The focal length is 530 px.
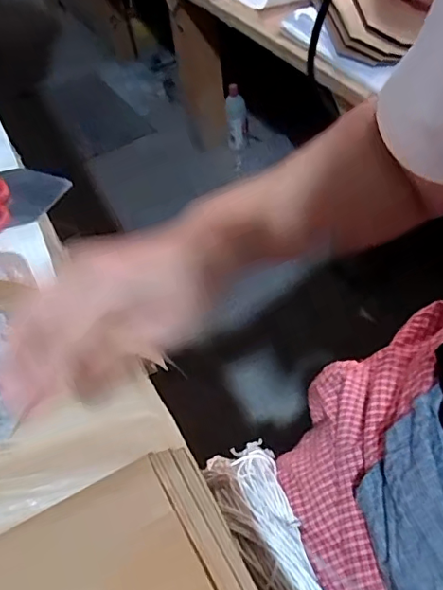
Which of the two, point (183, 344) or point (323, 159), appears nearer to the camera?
point (183, 344)

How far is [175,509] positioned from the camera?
322mm

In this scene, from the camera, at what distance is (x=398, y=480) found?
1.046 feet

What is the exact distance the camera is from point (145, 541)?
0.312 metres

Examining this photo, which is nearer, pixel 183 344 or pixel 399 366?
pixel 183 344

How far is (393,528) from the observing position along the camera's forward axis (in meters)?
0.319

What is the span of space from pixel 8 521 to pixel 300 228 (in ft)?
0.860

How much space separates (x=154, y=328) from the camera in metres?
0.298

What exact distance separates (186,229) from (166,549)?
18.7cm

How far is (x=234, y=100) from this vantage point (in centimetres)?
162.9

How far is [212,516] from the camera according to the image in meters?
0.321

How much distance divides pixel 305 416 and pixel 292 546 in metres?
0.743

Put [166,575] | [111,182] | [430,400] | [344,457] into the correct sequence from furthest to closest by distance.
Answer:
1. [111,182]
2. [344,457]
3. [430,400]
4. [166,575]

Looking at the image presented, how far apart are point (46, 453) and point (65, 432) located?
1.8cm

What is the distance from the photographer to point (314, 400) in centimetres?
53.7

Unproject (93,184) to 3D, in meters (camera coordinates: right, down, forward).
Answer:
(-0.377, -0.326, 1.647)

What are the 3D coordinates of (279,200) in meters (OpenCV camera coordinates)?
(0.039, -0.061, 0.351)

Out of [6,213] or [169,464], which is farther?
[6,213]

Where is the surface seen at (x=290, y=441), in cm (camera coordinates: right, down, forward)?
(14.5, 30.8, 109.8)

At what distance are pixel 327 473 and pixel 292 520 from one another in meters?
0.047

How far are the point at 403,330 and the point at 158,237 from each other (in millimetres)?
241

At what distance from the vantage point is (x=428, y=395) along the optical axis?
0.331 meters

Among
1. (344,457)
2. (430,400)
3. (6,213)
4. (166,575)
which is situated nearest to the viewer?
(166,575)
